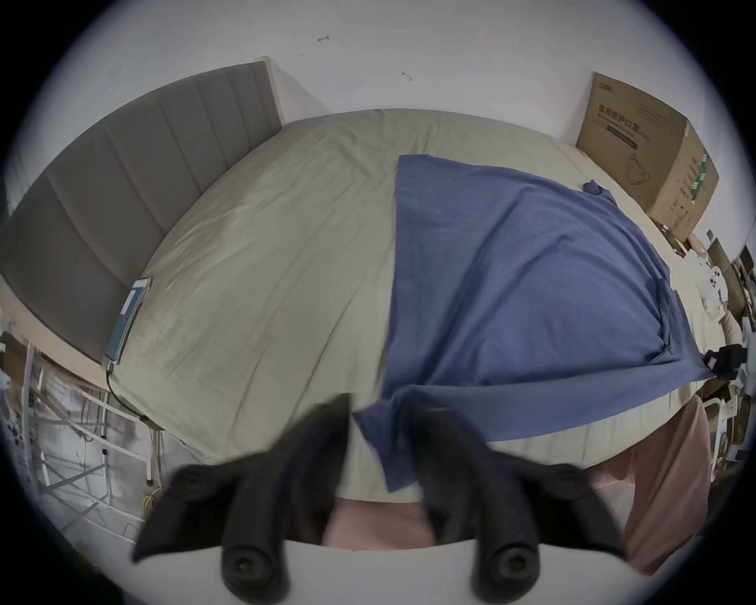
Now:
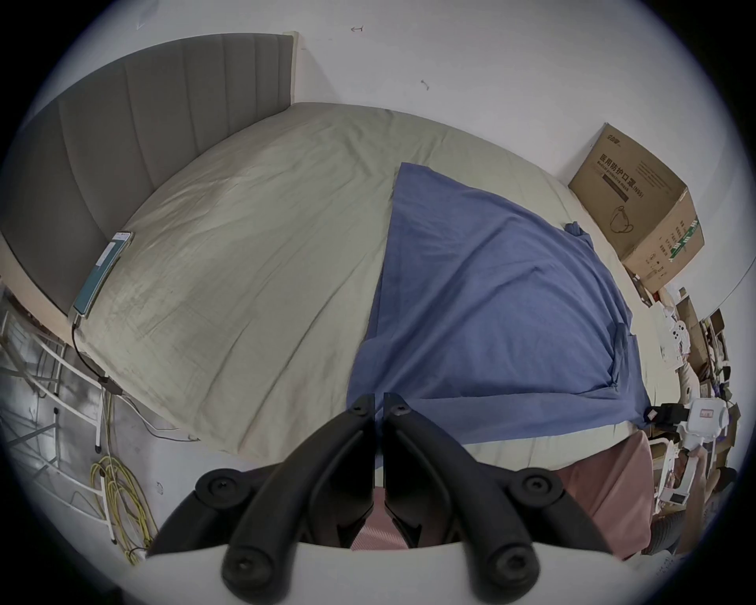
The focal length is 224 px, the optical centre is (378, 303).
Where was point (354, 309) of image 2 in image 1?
[371, 316]
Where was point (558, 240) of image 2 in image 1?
[579, 202]
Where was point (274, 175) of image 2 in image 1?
[275, 197]
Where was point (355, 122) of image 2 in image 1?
[347, 128]
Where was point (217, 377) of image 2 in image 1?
[242, 405]
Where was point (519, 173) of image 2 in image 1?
[524, 143]
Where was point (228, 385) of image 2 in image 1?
[253, 411]
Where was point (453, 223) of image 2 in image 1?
[464, 205]
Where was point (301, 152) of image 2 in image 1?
[298, 168]
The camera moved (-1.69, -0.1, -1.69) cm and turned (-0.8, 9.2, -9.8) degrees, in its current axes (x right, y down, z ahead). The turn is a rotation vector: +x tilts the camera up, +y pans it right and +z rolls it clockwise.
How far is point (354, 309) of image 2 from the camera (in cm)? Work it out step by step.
Match in image 1: (371, 316)
Lens distortion: small
With the camera's turn undone = (371, 316) rotated by (0.8, -9.2, 9.8) degrees = (333, 309)
Parallax in x = 333 − 354 = -21 px
Pixels from centre = 333 − 378 = -45 px
Depth = (focal length × move right − pixels from centre × move ahead) / parallax = (224 × (-1.69) − (-45) × (-1.69)) / (-21) = (-378.56 − 76.05) / (-21) = -454.61 / (-21) = 21.6 cm
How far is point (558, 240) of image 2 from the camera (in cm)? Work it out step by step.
Match in image 1: (579, 202)
Lens distortion: too large to triangulate
Depth ≈ 38.6 cm
